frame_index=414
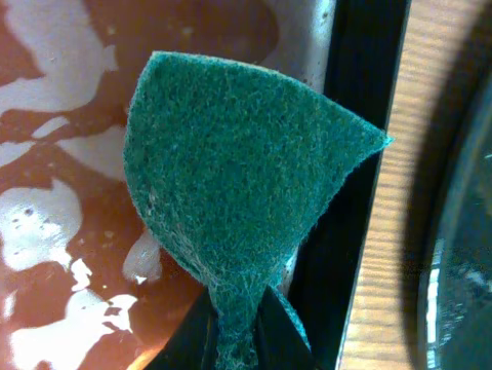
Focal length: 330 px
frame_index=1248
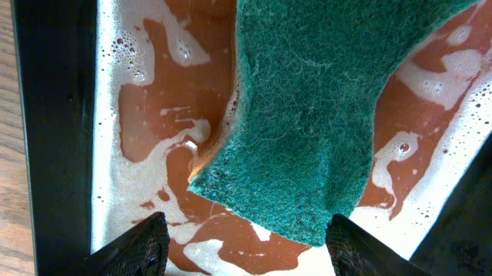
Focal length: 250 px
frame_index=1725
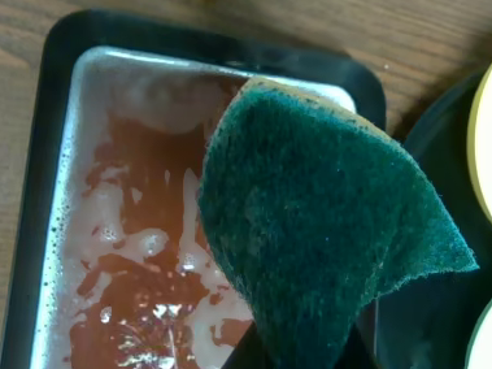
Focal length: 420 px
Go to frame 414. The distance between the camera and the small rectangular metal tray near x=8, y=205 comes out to 11 centimetres.
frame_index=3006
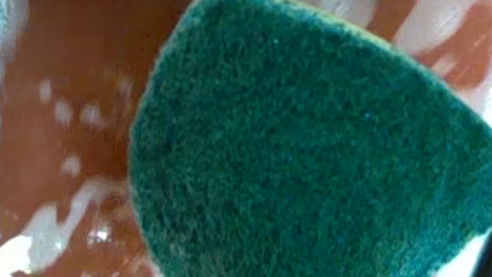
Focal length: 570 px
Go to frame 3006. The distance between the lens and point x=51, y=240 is 16 centimetres.
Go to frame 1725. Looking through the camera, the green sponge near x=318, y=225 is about 7 centimetres away.
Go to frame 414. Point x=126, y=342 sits 12 centimetres from the camera.
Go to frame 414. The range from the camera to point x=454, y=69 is 14 centimetres.
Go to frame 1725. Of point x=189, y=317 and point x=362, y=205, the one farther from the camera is point x=189, y=317.
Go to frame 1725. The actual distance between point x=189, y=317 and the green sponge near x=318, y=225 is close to 19 centimetres.
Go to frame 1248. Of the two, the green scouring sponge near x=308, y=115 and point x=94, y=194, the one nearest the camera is the green scouring sponge near x=308, y=115.
